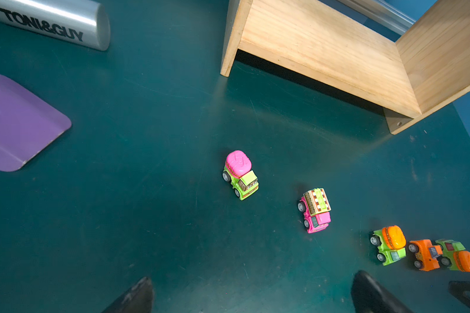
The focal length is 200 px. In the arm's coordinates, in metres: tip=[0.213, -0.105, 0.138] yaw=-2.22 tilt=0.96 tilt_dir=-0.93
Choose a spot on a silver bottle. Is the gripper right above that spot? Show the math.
Silver bottle: at (29, 5)
Spot straight below the gripper: (202, 276)
Offset right in the picture ≈ -0.201 m
Offset up in the picture ≈ 0.232 m
Picture right, in the arm's axes = (cos(yaw), sin(yaw)) = (cos(-2.22), sin(-2.22)) = (-0.605, -0.797)
Picture up, in the arm's axes = (-sin(yaw), cos(yaw)) = (0.797, -0.605)
Move = offset right × picture right + offset up × picture up = -0.201 × (-0.605, -0.797) + 0.232 × (0.797, -0.605) = (0.307, 0.020) m
Target = tip + move = (0.213, -0.105) + (0.307, 0.020) = (0.520, -0.085) m
Distance to move = √(0.307² + 0.020²) = 0.308 m
Lined up (within 0.02 m)? 0.308 ≥ 0.02, so no
